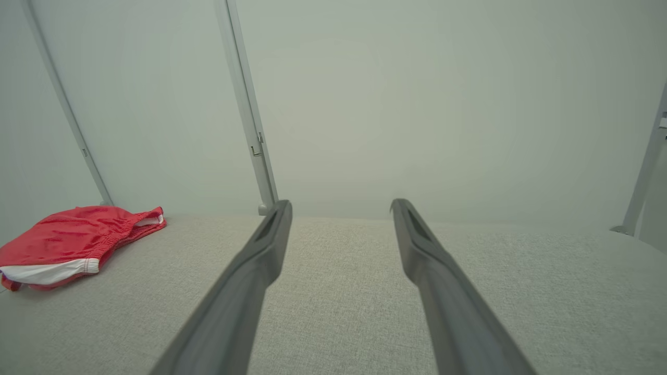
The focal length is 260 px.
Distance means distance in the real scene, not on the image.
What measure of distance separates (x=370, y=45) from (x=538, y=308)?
1.917 feet

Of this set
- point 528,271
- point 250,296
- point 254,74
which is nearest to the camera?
point 250,296

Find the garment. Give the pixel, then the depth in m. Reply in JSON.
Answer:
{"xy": [68, 245], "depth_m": 0.416}

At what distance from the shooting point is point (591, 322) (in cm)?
22.8

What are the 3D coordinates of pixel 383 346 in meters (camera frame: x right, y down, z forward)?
(0.046, 0.148, 0.236)

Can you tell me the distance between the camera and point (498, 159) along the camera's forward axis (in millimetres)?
591

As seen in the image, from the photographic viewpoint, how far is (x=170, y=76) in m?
0.828

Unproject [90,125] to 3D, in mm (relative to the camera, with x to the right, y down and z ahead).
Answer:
(-1023, -258, 1049)

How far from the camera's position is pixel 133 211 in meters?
1.164

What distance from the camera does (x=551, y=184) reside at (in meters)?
0.570

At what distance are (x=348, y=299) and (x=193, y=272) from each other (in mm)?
236

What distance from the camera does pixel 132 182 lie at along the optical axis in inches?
42.92

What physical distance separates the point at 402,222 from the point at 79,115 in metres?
1.484

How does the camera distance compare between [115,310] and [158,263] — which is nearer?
[115,310]

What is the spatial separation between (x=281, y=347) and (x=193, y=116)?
0.835m

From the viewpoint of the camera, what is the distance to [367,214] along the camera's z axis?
2.544 feet

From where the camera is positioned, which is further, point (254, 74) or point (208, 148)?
point (208, 148)

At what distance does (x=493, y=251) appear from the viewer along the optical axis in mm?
342
